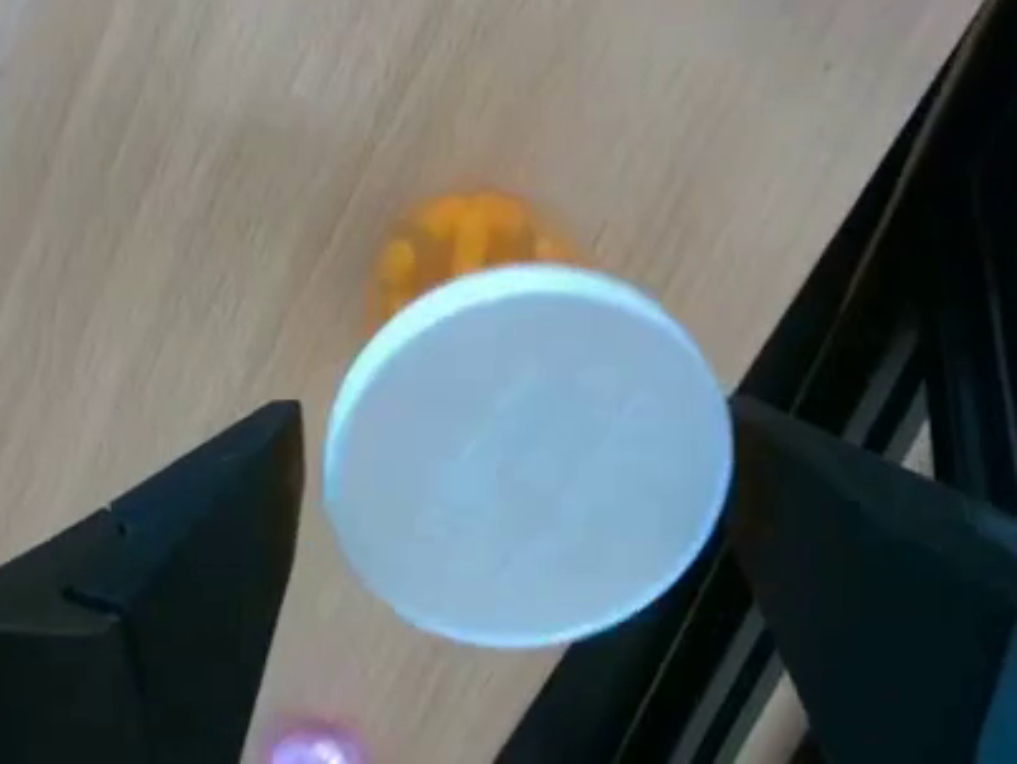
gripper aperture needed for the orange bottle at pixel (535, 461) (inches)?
1.8
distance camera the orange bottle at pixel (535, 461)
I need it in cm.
8.9
